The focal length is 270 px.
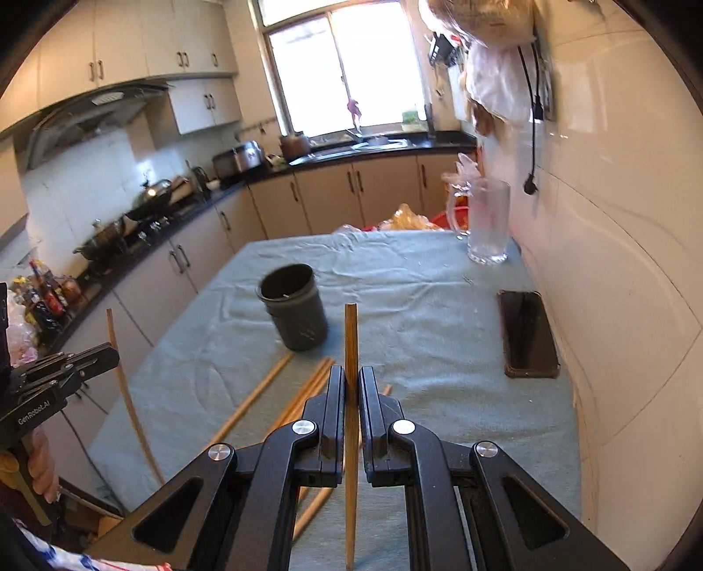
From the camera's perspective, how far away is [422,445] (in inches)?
2.73

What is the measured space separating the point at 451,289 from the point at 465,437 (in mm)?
252

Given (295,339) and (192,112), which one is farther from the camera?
(192,112)

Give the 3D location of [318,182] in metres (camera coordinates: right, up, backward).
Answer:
(-0.168, 0.723, -1.503)

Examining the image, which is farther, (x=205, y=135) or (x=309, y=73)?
(x=205, y=135)

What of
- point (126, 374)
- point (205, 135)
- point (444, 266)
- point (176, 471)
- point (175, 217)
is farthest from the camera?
point (205, 135)

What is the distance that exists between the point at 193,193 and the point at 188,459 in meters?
2.006

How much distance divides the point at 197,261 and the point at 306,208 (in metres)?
0.760

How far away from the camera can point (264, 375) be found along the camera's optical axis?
358 millimetres

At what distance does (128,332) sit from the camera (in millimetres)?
848

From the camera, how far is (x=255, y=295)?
520 millimetres

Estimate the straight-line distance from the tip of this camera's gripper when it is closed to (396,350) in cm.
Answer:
23.4

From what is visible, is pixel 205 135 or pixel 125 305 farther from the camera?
pixel 205 135

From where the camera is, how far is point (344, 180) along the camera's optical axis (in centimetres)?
145.7

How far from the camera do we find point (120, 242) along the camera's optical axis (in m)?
0.943

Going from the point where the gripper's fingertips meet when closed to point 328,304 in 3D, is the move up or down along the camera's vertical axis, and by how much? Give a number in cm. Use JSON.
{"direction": "up", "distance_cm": 3.4}

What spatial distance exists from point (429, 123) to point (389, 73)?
0.515 meters

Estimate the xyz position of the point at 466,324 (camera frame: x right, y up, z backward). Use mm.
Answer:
(171, -31, -358)

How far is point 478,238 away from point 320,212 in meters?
1.328

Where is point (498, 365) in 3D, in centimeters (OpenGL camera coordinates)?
(19.1, -7.8, -29.4)

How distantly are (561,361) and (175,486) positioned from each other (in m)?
0.383

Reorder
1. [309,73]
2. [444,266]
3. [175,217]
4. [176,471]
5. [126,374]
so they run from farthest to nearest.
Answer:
[309,73], [175,217], [126,374], [444,266], [176,471]

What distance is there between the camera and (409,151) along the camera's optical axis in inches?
49.55

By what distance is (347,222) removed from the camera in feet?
5.377

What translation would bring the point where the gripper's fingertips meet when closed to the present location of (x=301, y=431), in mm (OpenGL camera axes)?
(-15, -3, 54)

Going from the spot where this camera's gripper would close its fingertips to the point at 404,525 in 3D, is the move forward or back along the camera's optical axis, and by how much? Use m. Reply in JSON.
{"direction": "forward", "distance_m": 0.050}

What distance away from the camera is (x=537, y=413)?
0.228 m
